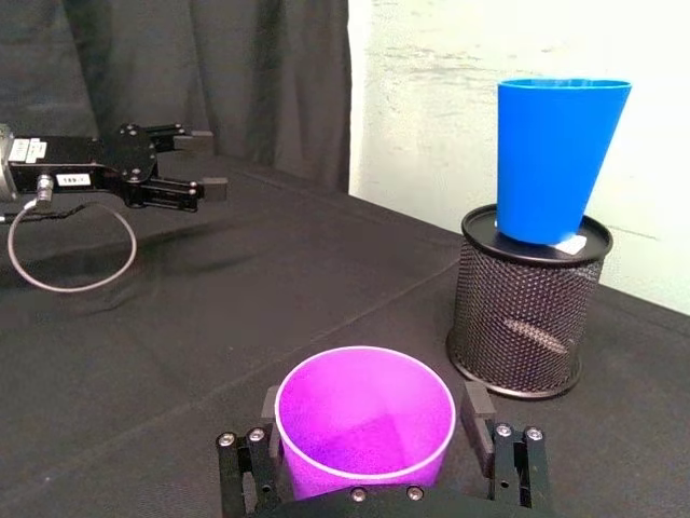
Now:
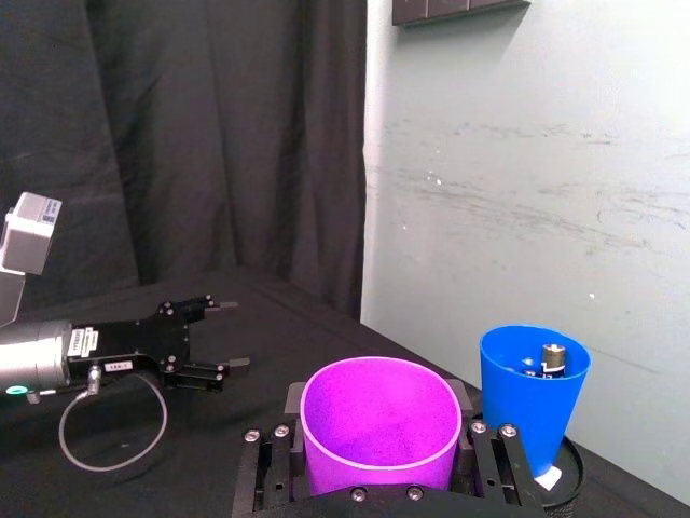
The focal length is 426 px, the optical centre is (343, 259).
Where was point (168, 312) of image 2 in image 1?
[131, 133]
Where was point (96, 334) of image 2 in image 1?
[44, 144]
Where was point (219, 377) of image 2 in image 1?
[192, 192]
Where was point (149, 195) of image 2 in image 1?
[110, 65]
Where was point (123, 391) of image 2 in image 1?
[90, 246]
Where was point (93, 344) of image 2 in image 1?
[40, 153]
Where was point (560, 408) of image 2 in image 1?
[596, 135]
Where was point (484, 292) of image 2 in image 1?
[478, 175]
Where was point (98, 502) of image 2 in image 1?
[63, 329]
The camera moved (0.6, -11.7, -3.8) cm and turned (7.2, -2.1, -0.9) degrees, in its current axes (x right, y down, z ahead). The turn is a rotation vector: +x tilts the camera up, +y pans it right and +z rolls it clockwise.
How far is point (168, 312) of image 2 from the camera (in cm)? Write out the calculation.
In image 1: (131, 133)
Lens distortion: small
Without the rotation = (131, 133) rotated by (-7.2, 2.1, 0.9) degrees = (157, 188)
Disparity in y = 188 - 312 = -124 px
Pixels from centre = 188 - 259 = -71 px
Depth = (focal length × move down - pixels from centre × move ahead) / disparity = (426 × (-11.7) - (-71) × (-3.8)) / (-124) = (-4984.2 - 269.8) / (-124) = -5254 / (-124) = 42.4 cm
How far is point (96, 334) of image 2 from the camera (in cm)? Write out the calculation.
In image 1: (44, 144)
Lens distortion: small
Without the rotation = (44, 144) rotated by (-7.2, 2.1, 0.9) degrees = (75, 198)
Disparity in y = 198 - 334 = -136 px
Pixels from centre = 198 - 259 = -61 px
Depth = (focal length × move down - pixels from centre × move ahead) / disparity = (426 × (-11.7) - (-61) × (-3.8)) / (-136) = (-4984.2 - 231.8) / (-136) = -5216 / (-136) = 38.4 cm
